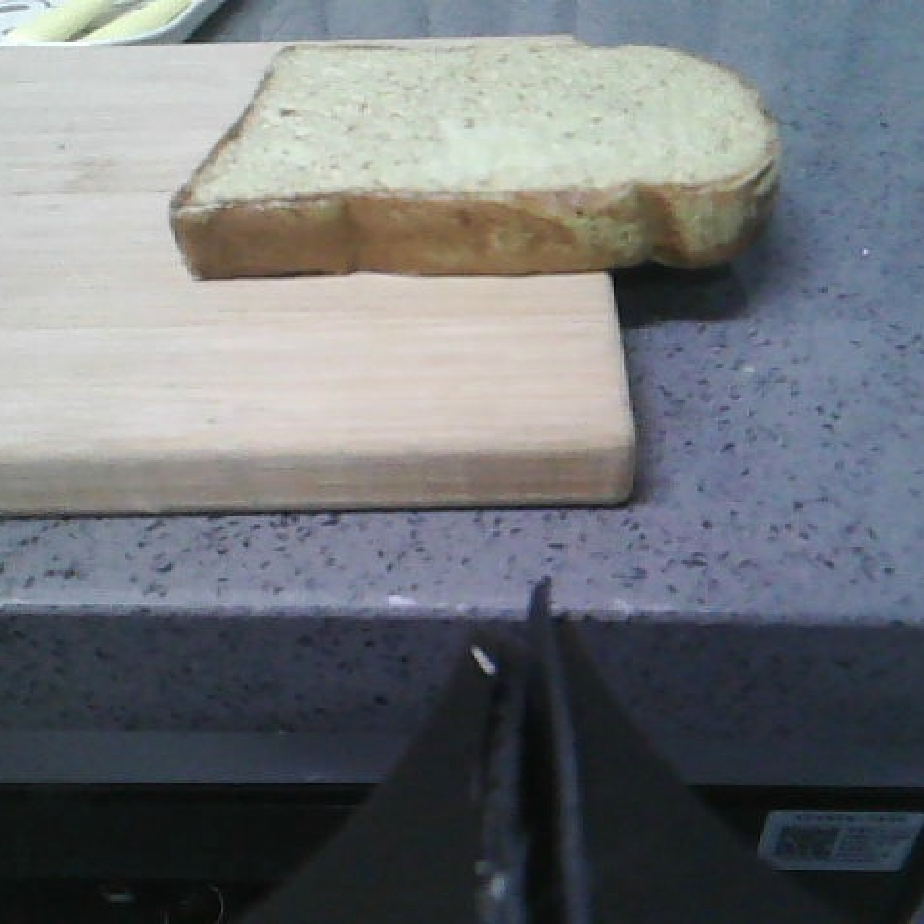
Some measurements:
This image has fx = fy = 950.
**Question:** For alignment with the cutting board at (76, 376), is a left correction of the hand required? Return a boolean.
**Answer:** True

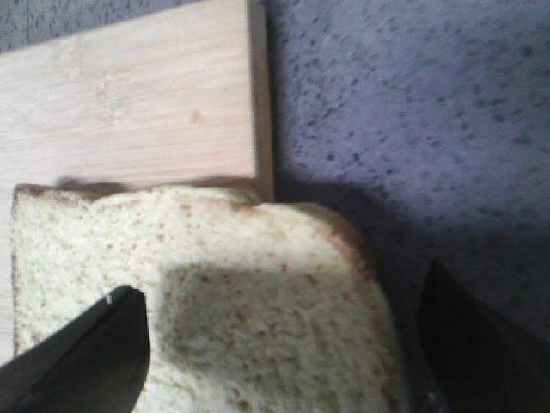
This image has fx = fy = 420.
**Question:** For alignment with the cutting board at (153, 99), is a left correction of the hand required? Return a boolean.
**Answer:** True

